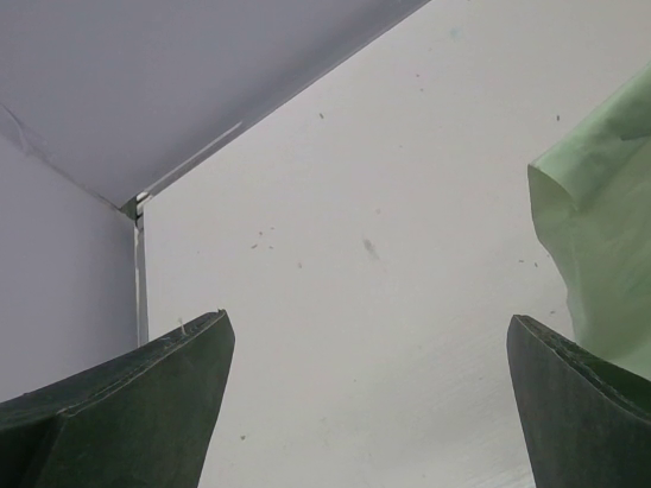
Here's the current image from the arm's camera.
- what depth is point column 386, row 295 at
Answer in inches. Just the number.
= 16.9
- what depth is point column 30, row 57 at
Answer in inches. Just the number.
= 23.2
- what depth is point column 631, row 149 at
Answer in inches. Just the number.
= 5.4
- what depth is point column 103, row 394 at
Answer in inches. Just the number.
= 3.5
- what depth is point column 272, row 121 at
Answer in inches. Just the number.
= 25.5
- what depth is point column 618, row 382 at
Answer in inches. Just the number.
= 3.4
